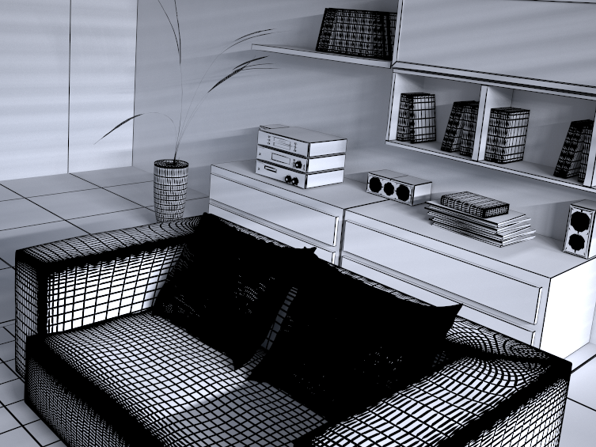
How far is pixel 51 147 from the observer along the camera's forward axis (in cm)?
554

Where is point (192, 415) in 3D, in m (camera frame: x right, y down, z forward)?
(-0.30, 0.54, 2.04)

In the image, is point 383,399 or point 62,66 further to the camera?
point 62,66

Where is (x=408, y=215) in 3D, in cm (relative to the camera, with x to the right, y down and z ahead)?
(58, -4, 365)

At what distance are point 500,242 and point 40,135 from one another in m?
3.77

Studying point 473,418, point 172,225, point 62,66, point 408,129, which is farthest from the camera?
point 62,66

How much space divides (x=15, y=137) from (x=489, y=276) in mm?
3836

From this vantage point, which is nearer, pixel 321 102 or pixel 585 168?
pixel 585 168

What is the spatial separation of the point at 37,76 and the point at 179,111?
3.65 ft

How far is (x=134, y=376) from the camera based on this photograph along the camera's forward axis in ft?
7.22

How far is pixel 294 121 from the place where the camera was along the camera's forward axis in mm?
4606

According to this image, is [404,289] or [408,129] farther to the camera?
[408,129]

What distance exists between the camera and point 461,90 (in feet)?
12.0

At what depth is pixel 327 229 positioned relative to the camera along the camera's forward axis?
12.3 ft

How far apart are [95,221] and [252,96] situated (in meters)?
1.36

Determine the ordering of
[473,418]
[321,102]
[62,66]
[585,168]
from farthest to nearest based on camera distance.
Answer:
[62,66] > [321,102] > [585,168] > [473,418]

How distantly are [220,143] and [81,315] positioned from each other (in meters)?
2.86

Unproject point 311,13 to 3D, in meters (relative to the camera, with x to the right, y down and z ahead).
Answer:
(0.09, -1.34, 4.35)

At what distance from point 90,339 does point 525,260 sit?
1.85 metres

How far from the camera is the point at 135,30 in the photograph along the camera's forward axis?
5.77 m

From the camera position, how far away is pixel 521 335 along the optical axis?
3.04 m

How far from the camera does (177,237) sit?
8.97ft

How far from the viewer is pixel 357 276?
249 centimetres
